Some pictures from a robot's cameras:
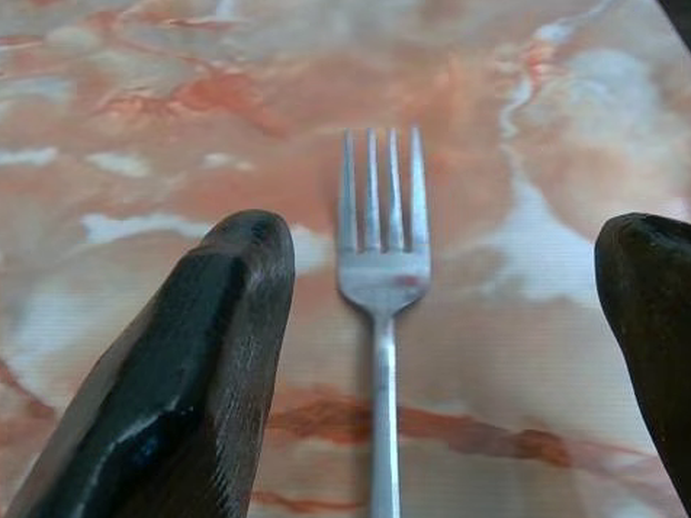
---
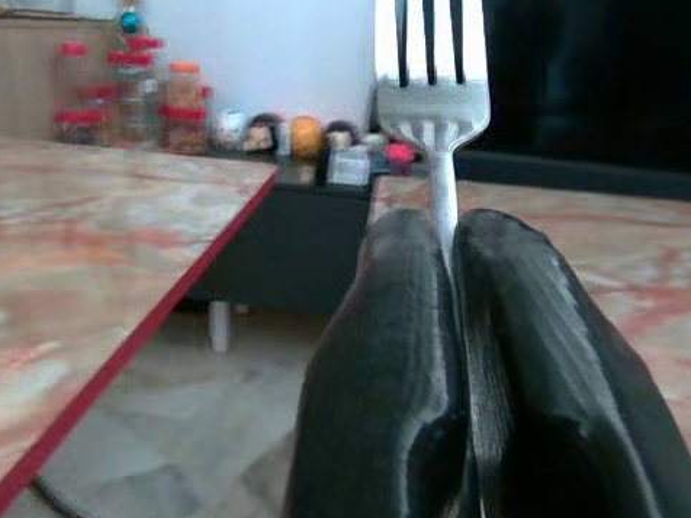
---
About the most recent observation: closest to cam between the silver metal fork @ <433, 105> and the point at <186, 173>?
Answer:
the silver metal fork @ <433, 105>
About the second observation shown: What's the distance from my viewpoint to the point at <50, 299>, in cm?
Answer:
45.2 cm
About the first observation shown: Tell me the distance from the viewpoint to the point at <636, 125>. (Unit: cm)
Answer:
18.2 cm
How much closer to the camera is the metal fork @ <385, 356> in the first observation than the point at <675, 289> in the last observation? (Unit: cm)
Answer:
43.8 cm
